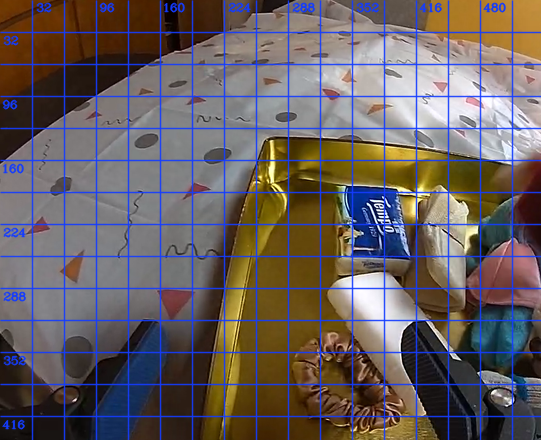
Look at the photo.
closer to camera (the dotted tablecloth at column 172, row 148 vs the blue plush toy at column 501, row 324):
the blue plush toy
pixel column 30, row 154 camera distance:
0.404 m
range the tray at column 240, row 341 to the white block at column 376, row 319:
0.088 m
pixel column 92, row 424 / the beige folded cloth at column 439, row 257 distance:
0.220 m
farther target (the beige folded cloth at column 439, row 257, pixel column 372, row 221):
pixel column 372, row 221
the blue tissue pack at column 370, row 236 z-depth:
0.243 m
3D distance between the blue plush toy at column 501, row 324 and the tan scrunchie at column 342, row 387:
0.114 m
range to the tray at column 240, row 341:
0.218 m
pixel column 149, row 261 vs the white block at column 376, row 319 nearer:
the white block at column 376, row 319
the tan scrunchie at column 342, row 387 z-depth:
0.194 m
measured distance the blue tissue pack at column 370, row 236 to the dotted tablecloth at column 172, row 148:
0.257 m
